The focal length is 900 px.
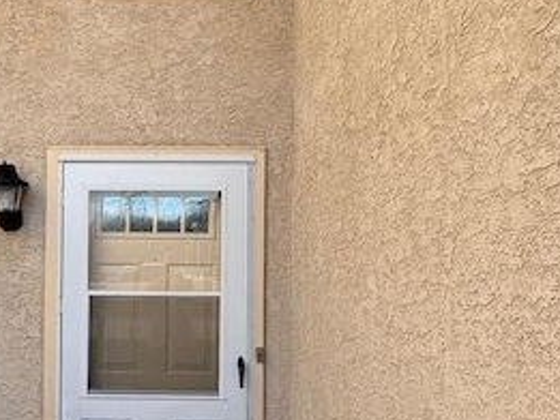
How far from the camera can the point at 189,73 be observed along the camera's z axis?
156 inches

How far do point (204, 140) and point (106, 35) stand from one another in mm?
644

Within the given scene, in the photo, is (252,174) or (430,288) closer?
(430,288)

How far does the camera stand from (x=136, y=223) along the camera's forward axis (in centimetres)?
404

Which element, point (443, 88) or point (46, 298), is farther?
point (46, 298)

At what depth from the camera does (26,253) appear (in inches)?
154

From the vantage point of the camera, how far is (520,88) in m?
1.37

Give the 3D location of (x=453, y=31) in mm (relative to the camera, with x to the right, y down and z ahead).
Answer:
(312, -327, 1665)

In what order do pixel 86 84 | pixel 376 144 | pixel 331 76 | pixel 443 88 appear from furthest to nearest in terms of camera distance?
pixel 86 84 → pixel 331 76 → pixel 376 144 → pixel 443 88

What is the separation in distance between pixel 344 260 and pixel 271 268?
4.24ft

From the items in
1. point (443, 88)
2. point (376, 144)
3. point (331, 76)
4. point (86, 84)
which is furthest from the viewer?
point (86, 84)

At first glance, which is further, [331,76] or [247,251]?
[247,251]

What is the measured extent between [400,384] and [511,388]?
689 mm

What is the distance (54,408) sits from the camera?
4.00 m

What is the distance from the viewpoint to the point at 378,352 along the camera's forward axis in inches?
91.9

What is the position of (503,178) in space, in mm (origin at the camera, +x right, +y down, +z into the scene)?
(338, -52, 1459)

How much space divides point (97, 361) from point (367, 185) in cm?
206

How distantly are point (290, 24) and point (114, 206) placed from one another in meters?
1.14

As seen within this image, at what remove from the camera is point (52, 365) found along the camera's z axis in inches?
156

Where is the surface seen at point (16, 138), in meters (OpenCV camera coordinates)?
(-1.17, -0.31, 3.87)

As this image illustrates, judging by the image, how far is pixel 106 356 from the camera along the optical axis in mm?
4063

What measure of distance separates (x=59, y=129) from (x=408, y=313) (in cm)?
231

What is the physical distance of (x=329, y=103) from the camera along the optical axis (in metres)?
3.06
